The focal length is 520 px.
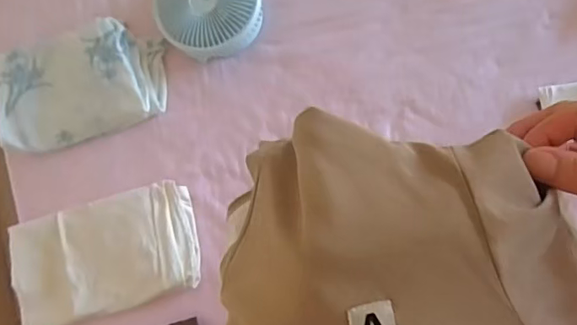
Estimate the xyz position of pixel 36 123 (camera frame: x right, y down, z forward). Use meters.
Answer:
(-0.421, -0.062, 1.042)

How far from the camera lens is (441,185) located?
0.228 metres

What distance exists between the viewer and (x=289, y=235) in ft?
0.803

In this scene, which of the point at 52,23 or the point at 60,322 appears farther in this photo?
the point at 52,23

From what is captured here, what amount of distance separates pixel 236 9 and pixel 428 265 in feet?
2.652

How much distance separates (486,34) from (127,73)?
2.032 feet

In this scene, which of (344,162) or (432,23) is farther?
(432,23)

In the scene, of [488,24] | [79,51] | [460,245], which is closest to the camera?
[460,245]

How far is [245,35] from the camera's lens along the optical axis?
0.951 metres

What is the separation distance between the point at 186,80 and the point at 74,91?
0.179 metres

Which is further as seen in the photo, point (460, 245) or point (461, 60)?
point (461, 60)

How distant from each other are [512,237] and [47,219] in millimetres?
913

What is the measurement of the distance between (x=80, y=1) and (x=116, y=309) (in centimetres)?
56.1

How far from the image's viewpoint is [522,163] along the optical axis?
241 mm

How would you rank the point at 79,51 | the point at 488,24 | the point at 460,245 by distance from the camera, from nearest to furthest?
the point at 460,245 → the point at 488,24 → the point at 79,51

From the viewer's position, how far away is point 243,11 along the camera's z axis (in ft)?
3.113

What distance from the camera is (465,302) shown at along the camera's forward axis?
0.214 meters

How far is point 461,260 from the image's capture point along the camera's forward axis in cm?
21.6

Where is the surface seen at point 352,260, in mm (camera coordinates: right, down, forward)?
(28, 42, 221)

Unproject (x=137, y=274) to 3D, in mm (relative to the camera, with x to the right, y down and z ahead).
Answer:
(-236, 189, 922)

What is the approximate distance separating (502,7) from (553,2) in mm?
90

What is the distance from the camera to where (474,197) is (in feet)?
0.728

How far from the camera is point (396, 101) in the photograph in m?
0.890
